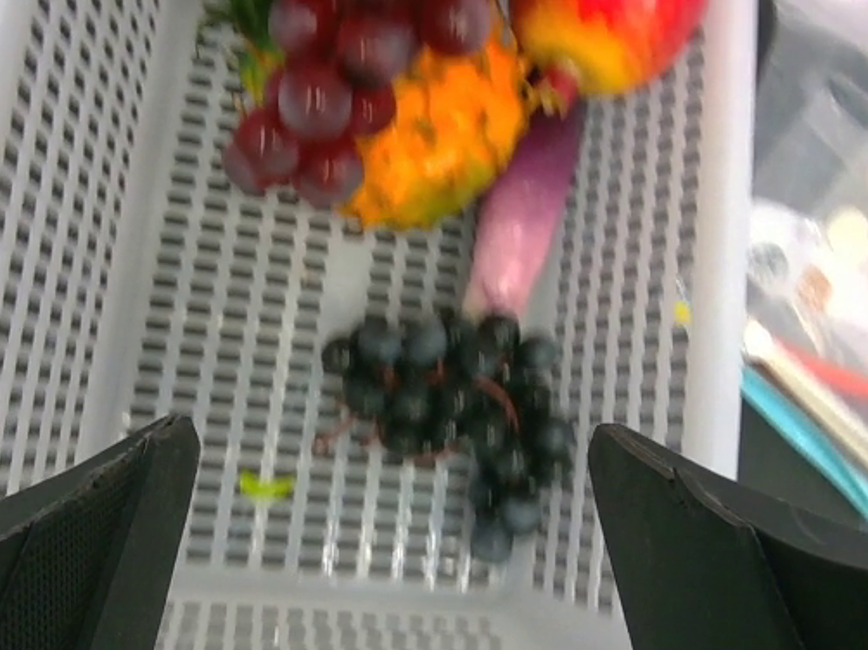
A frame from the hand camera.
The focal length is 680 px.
The basket at (92, 291) stays where it is. Does the pineapple at (462, 118) need to be moved left or right to reach it?
a. left
b. right
a
With respect to the picture, does the pineapple at (462, 118) head down or up to reach the basket at (92, 291)?
a. up
b. down
b
Does the gripper undershoot the basket at (92, 291) with its fingertips when it advances 0.055m in its pointing direction?
a. Yes
b. No
a
Does the gripper overshoot the pineapple at (462, 118) with its fingertips when it advances 0.064m in its pointing direction?
a. No
b. Yes
a
